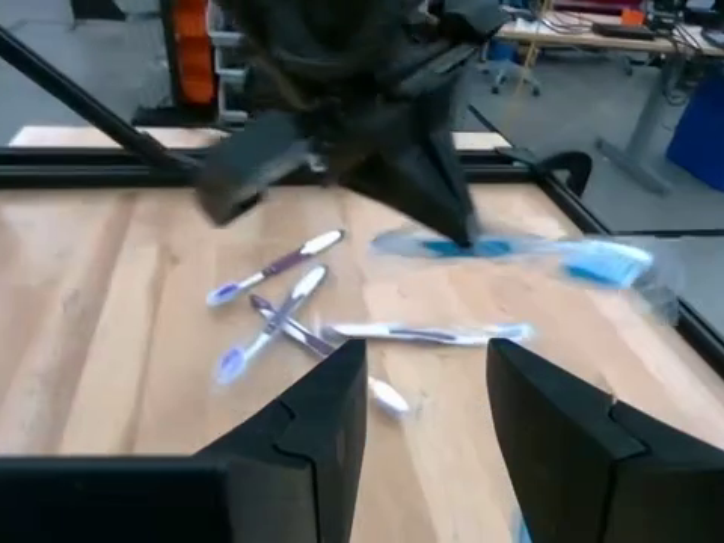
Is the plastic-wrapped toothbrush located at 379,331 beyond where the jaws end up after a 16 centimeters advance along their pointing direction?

yes

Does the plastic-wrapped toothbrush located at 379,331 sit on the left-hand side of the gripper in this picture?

yes

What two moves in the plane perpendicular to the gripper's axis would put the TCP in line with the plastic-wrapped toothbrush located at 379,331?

left by 1.2 centimeters and down by 14.6 centimeters

